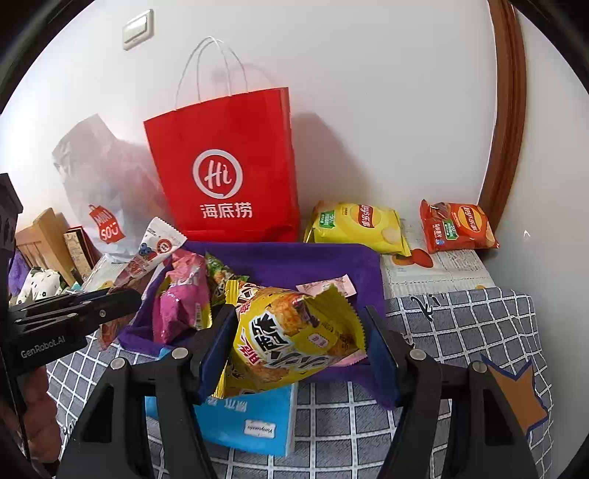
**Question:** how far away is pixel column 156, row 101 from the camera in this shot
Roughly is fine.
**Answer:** 328 millimeters

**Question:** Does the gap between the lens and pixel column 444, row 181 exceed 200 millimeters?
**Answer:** Yes

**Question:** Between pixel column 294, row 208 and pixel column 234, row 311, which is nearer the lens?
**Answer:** Pixel column 234, row 311

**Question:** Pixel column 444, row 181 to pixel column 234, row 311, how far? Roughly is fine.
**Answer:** 509 millimeters

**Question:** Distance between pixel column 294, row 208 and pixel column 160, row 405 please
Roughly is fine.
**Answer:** 344 millimeters

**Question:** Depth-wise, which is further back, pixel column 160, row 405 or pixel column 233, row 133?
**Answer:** Pixel column 233, row 133

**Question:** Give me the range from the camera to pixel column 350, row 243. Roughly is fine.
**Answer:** 377 millimeters

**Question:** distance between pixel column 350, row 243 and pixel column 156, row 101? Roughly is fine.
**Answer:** 491 millimeters

